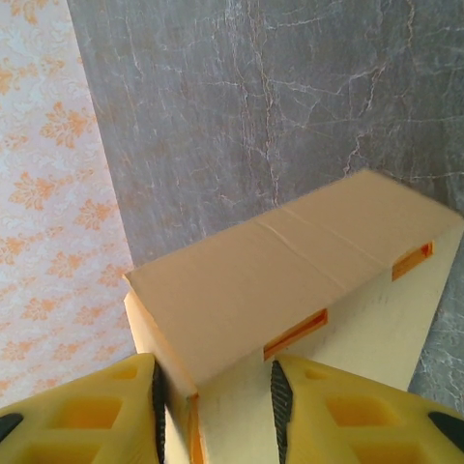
Q1. Is the gripper's aim off the box seen at [298, 271] by no more than 0.042m? (Y/N)
A1. Y

Q2. How far is it, along the gripper's heading, from the fingertips to the box seen at [298, 271]? I need it in m. Reply in plain English.
A2. Depth-wise, along the approach, the box seen at [298, 271] lies in front of the fingers by 0.015m.

